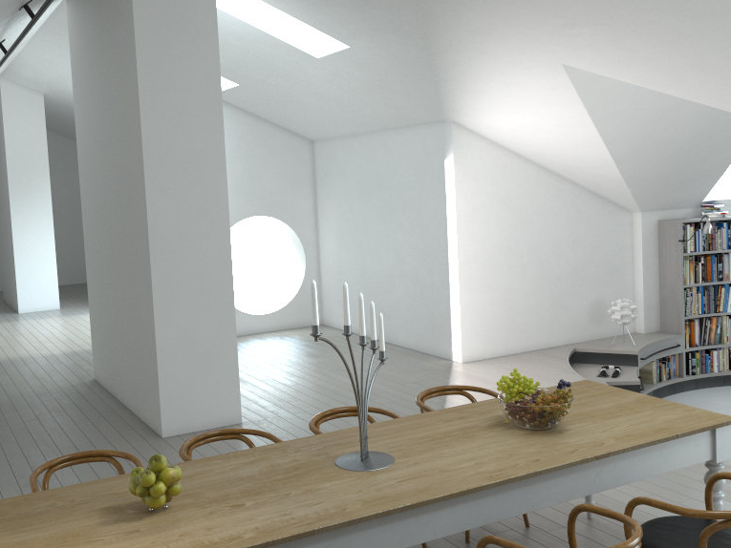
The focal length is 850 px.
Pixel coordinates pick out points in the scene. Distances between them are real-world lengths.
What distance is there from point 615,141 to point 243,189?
515 cm

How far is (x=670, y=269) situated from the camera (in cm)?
1032

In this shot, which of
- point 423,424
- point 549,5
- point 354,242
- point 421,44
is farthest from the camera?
point 354,242

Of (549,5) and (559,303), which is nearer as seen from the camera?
(549,5)

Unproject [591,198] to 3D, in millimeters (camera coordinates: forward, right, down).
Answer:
(10030, 2656, -895)

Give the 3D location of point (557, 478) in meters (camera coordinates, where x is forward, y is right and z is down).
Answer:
(3.69, 0.82, 0.87)

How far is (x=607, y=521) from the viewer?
4992 millimetres

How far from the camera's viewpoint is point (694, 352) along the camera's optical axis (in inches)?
409

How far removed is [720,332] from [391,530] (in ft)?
27.6

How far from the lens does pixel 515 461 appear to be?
12.1ft

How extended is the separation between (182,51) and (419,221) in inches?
149

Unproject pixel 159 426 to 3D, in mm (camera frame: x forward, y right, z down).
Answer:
(7042, -1720, 1269)

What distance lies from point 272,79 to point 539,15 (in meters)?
4.22

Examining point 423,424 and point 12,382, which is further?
point 12,382

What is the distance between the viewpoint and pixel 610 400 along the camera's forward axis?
4592mm

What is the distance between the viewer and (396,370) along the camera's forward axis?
9038 millimetres

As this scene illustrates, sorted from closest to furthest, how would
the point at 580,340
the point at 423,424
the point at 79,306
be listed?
the point at 423,424, the point at 580,340, the point at 79,306

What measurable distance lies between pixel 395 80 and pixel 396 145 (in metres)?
1.76

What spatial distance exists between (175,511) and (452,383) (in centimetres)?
535

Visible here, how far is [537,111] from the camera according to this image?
7.89 meters

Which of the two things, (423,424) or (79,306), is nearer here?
(423,424)

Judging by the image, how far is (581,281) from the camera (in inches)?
395

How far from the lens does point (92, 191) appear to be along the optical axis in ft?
28.0
